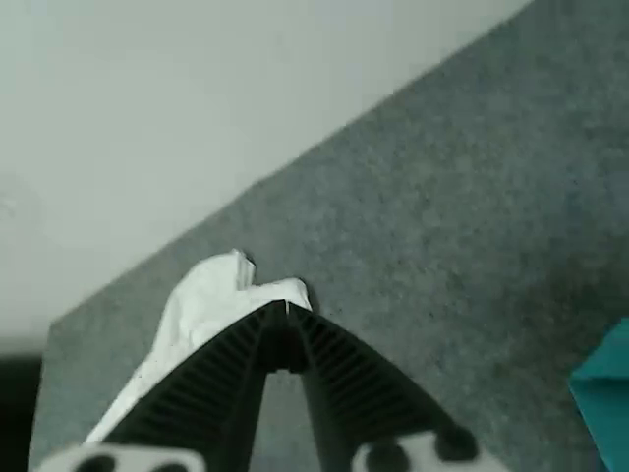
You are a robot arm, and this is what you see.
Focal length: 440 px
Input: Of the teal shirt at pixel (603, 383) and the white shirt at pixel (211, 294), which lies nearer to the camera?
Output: Of the two, the teal shirt at pixel (603, 383) and the white shirt at pixel (211, 294), the one nearest the camera is the teal shirt.
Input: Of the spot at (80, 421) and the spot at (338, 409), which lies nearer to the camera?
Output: Of the two, the spot at (80, 421) and the spot at (338, 409), the one nearest the camera is the spot at (338, 409).
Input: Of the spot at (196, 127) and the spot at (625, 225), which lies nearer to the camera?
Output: Of the two, the spot at (196, 127) and the spot at (625, 225), the one nearest the camera is the spot at (625, 225).
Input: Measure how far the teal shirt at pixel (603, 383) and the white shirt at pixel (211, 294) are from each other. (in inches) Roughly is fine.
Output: The segment joining the teal shirt at pixel (603, 383) and the white shirt at pixel (211, 294) has a length of 14 inches.
